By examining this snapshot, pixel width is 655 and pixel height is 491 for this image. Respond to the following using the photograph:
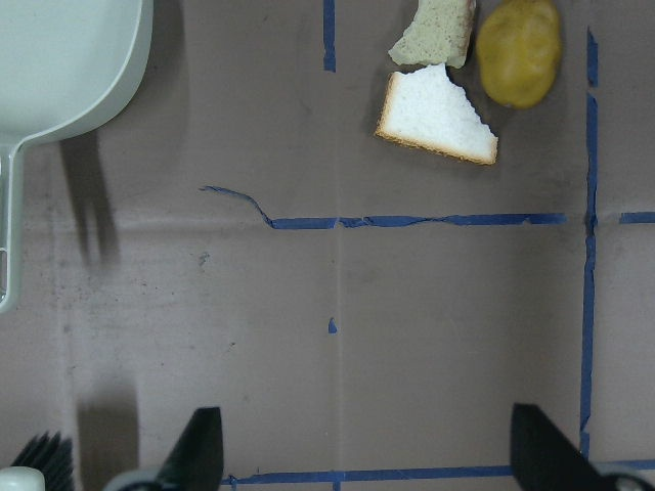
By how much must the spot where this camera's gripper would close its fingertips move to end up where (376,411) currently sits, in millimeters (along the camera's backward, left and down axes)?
(-287, -32, 98)

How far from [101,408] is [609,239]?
0.495 m

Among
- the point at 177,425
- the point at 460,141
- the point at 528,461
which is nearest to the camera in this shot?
the point at 528,461

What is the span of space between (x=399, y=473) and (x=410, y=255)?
0.208 m

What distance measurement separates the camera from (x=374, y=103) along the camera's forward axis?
0.426 m

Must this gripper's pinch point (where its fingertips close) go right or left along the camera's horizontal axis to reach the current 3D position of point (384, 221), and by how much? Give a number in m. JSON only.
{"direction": "right", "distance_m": 0.038}

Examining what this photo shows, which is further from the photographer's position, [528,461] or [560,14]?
[560,14]

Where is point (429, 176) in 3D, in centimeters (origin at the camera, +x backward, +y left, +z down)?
(-43.2, -9.0, -6.3)

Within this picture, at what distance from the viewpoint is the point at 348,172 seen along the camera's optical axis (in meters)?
0.430

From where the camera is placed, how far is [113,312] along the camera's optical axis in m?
0.434

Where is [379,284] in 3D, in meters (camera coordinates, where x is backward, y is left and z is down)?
(-0.438, -0.046, 0.036)

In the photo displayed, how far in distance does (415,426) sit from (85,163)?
1.265 feet

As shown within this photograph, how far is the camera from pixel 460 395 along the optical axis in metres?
0.448

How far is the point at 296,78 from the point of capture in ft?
1.386

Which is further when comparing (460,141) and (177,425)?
(177,425)

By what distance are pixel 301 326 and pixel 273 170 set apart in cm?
14.5

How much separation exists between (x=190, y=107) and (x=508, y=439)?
1.394 feet

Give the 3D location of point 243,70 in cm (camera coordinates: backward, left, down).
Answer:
(-42.1, 7.7, -15.5)

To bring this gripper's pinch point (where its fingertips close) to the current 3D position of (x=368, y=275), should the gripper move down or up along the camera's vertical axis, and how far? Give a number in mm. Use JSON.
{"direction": "up", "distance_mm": 30}

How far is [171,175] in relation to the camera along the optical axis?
1.398 feet

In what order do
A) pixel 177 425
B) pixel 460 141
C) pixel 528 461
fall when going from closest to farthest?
pixel 528 461
pixel 460 141
pixel 177 425

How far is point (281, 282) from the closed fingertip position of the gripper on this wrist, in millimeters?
282

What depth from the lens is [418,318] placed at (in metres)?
0.441

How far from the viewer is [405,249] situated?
0.436 meters

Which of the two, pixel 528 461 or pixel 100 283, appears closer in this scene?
pixel 528 461

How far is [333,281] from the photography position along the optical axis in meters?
0.437

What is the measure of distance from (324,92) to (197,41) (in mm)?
121
